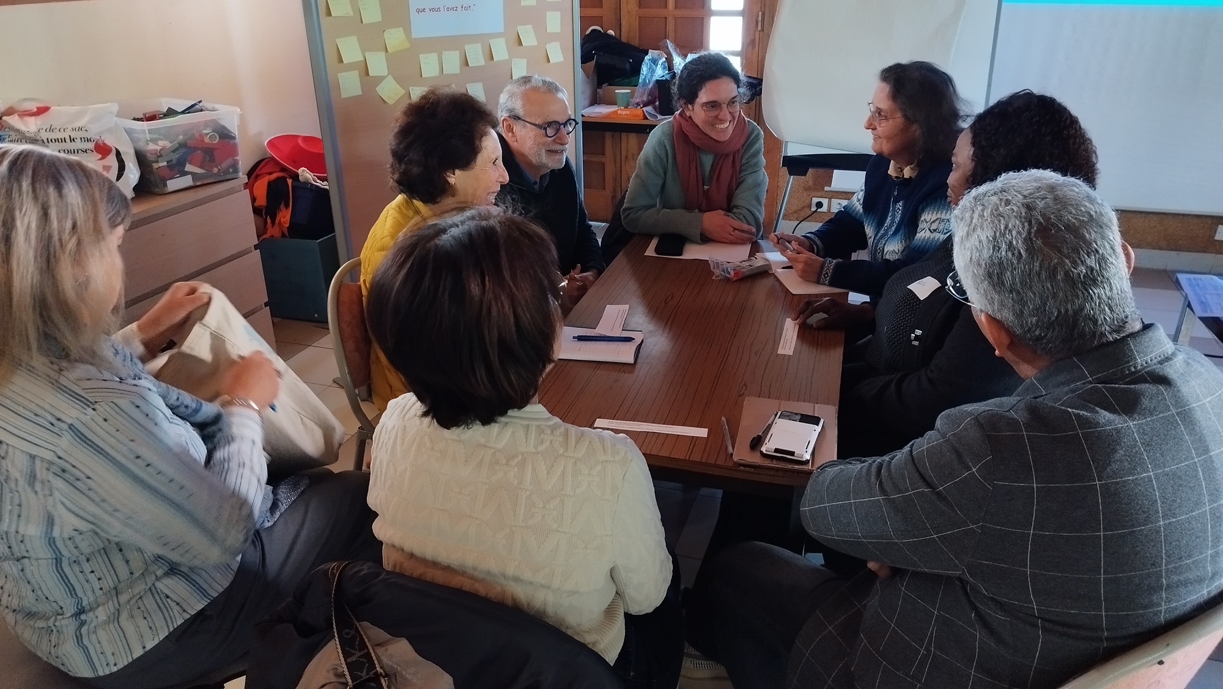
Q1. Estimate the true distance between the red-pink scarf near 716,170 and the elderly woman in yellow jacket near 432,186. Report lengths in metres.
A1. 0.95 m

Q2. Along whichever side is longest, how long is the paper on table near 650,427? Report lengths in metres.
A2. 0.19 m

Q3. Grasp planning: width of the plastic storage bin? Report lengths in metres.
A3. 0.32 m

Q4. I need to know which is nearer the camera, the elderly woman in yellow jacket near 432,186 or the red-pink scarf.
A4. The elderly woman in yellow jacket

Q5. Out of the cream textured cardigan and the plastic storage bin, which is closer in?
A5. The cream textured cardigan

